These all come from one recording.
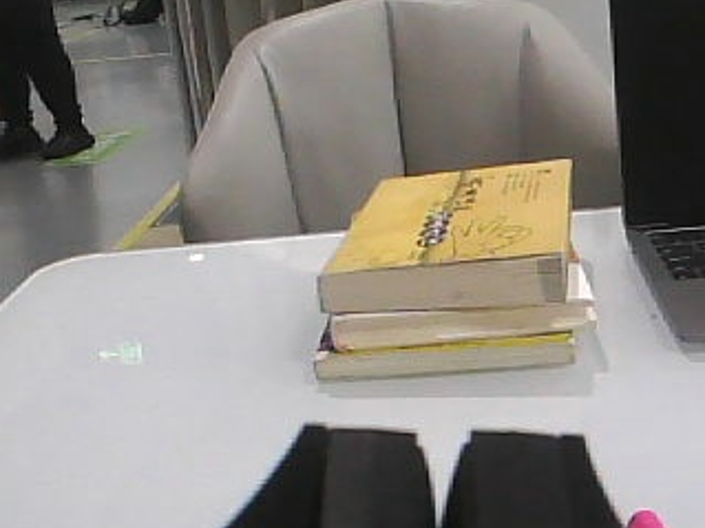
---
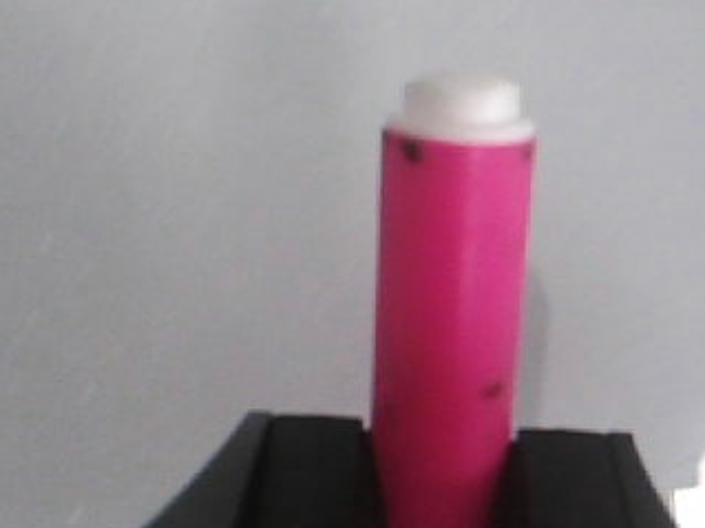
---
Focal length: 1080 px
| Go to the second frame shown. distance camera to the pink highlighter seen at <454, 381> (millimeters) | 100 |
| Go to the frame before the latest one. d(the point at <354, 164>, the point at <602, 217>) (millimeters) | 369 |
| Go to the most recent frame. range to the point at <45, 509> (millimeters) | 161 |
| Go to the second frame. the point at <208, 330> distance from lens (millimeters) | 160 |
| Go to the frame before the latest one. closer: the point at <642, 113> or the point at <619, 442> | point at <619, 442> |
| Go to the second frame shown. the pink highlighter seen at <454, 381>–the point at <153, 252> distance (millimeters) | 71 |
